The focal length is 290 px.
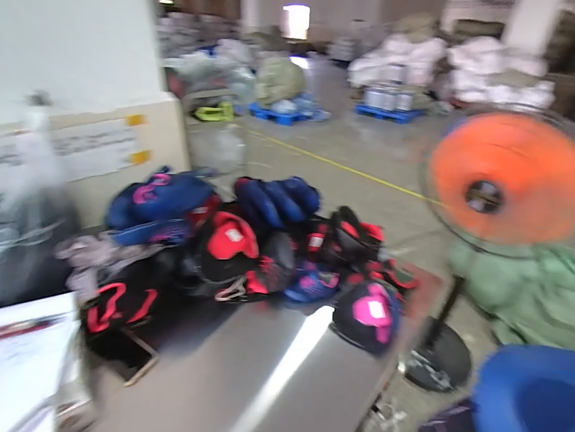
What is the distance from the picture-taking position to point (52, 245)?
700 mm

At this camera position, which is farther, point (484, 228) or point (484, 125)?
point (484, 228)

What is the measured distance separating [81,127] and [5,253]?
0.317m

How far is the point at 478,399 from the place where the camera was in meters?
0.285

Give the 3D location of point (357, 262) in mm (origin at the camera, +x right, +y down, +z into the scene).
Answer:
(217, 143, 906)

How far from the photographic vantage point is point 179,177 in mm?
727

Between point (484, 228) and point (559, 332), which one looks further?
point (559, 332)

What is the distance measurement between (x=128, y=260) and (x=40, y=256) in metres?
0.175

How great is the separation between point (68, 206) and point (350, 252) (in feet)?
2.511

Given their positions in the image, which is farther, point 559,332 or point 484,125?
point 559,332

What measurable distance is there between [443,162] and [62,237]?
44.76 inches

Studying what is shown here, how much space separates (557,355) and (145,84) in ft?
3.282

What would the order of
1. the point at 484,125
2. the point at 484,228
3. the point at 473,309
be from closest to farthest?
the point at 484,125
the point at 484,228
the point at 473,309

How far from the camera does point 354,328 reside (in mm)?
762

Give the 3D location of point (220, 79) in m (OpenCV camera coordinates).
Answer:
(-0.266, -0.547, 1.176)

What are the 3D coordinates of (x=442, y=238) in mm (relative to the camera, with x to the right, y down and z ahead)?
(1098, 161, 2049)

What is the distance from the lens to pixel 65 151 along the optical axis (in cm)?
69.9

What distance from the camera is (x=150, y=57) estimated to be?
84.3 centimetres

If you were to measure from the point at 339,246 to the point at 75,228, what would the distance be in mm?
715

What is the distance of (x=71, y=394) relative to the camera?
56.5 centimetres

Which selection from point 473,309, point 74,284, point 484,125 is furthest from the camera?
point 473,309

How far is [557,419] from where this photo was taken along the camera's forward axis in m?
0.239

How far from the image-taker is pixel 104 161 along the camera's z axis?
0.787 meters
